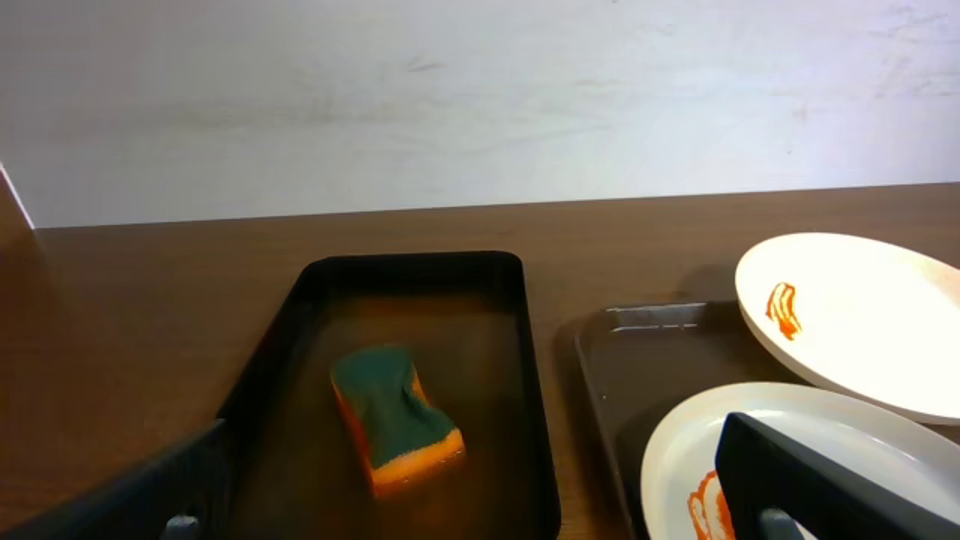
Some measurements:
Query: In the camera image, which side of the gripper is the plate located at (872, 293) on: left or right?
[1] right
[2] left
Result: [1] right
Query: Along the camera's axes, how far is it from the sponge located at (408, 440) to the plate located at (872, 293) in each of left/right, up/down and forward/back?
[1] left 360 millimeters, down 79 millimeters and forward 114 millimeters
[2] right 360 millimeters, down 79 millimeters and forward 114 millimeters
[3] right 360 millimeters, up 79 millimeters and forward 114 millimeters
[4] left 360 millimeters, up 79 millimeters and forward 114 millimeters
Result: [3] right 360 millimeters, up 79 millimeters and forward 114 millimeters
